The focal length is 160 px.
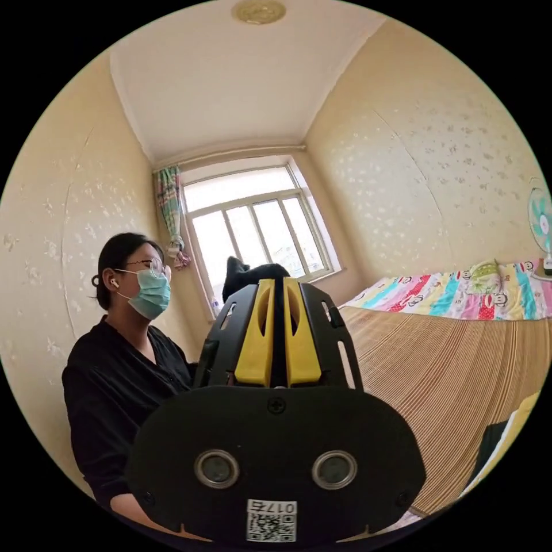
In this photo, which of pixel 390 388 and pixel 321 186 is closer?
pixel 390 388

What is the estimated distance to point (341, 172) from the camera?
1.75m

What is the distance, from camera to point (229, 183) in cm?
210.6

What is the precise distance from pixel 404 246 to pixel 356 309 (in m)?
0.91

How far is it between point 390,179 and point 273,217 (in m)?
1.60

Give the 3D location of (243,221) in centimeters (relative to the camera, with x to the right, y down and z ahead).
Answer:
(-47.9, -82.1, 213.8)

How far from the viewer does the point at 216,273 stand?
1.98 m

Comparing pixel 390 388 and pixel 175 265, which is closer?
pixel 390 388

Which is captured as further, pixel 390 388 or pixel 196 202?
pixel 196 202

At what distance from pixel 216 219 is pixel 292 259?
1.20 m

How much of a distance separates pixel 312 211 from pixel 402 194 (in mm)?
1324

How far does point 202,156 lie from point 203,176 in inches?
12.63

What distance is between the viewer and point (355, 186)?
5.496ft

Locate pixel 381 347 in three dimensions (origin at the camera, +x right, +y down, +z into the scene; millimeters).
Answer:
(589, 379, 757)

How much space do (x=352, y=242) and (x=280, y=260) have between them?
3.543ft

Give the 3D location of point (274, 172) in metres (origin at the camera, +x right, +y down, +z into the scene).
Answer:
(-0.052, -1.771, 2.298)

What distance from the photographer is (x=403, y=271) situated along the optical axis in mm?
1531

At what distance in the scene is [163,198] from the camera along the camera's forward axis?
1.65 m

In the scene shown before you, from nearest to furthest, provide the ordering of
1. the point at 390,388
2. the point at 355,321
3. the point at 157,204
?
the point at 390,388
the point at 355,321
the point at 157,204

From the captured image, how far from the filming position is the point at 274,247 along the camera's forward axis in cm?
219.5

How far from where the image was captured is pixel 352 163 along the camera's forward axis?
154.4 centimetres

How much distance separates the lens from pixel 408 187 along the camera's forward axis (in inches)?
43.25

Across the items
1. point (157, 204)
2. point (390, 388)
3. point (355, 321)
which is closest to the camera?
point (390, 388)
